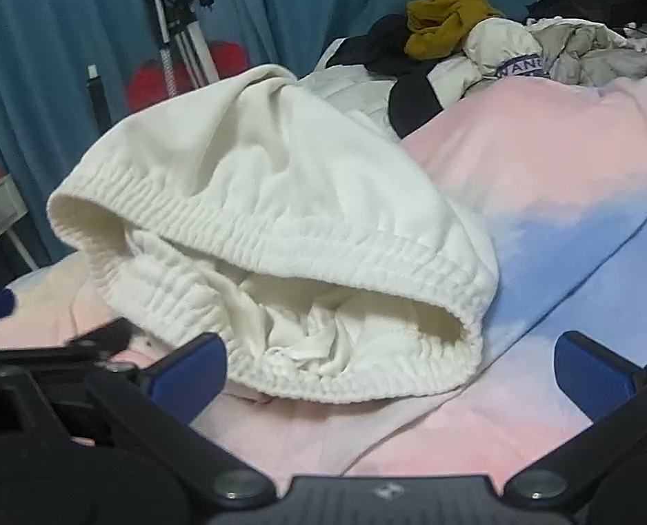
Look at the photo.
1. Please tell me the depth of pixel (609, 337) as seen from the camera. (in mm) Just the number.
270
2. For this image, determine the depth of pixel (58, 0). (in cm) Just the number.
144.1
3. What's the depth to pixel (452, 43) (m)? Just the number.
1.070
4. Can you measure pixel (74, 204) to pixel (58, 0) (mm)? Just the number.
1545
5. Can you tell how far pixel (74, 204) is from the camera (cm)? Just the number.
37.4
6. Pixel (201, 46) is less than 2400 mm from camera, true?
yes
